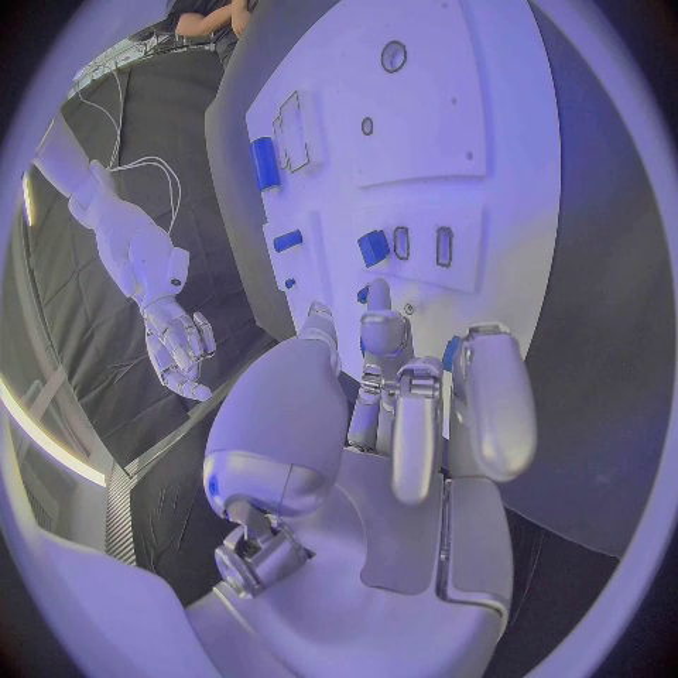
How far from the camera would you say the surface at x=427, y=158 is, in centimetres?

10.0

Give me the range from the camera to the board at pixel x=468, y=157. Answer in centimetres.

8.1

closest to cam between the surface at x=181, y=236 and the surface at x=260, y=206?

surface at x=260, y=206

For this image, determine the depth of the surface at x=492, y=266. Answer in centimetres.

10.5

